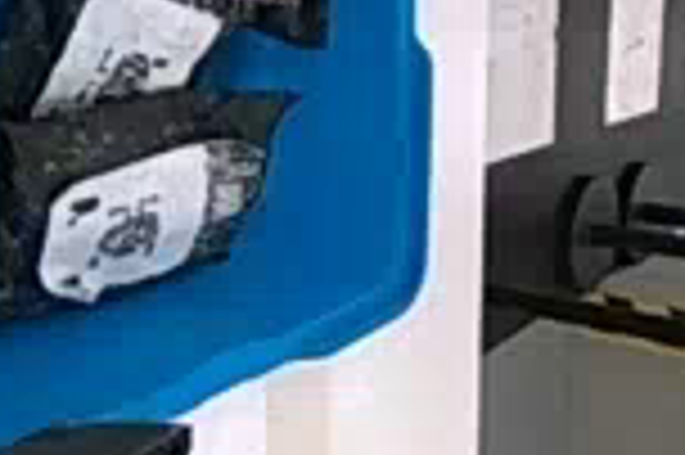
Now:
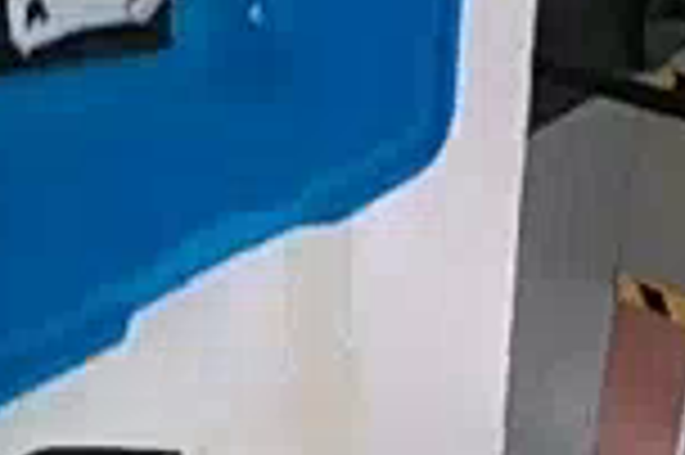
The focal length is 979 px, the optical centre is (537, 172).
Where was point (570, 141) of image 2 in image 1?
[516, 365]
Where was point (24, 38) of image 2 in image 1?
moved
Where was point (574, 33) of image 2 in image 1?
[511, 254]
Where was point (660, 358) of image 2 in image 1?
out of view
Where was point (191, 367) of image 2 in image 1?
out of view
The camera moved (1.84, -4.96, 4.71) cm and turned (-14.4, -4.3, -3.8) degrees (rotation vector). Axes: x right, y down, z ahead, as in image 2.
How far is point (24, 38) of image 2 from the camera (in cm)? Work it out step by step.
In image 1: it moved, so can't triangulate
Depth: about 27.8 cm
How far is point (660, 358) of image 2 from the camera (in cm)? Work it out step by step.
In image 1: out of view, so can't triangulate
Depth: about 356.6 cm
